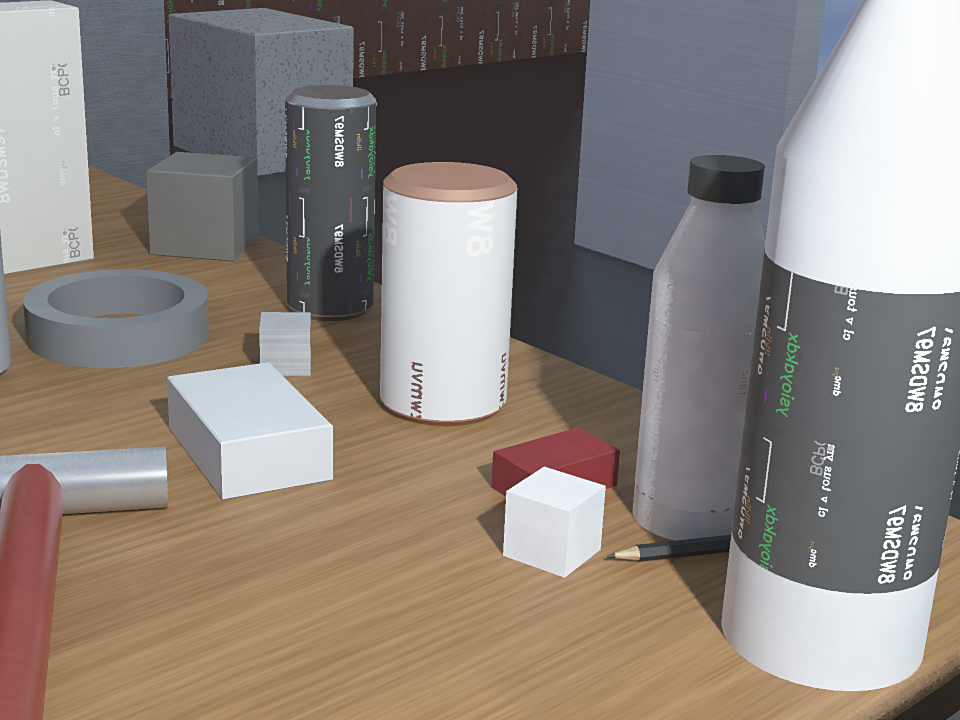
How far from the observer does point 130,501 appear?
23.78 inches

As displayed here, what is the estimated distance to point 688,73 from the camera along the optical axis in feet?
9.651

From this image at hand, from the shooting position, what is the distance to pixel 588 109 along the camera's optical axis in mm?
3173

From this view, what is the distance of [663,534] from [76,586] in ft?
0.802

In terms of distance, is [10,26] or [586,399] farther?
[10,26]

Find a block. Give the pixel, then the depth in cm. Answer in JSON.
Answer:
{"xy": [553, 521], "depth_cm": 57.0}

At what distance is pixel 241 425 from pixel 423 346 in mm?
106

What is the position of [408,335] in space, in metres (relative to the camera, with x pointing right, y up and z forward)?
(-0.035, 0.012, 0.697)

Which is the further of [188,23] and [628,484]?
[188,23]

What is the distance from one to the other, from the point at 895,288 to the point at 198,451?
1.103ft

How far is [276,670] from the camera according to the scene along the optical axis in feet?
1.657

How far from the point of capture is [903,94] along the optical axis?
443 millimetres

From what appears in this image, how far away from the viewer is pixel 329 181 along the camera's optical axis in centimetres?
81.8

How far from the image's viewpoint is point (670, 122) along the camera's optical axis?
118.33 inches

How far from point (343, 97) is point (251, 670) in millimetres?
403

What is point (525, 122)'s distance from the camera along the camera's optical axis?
4613 millimetres

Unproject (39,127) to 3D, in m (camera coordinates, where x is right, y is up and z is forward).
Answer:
(-0.279, 0.147, 0.896)

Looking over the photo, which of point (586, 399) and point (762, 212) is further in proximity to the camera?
point (762, 212)
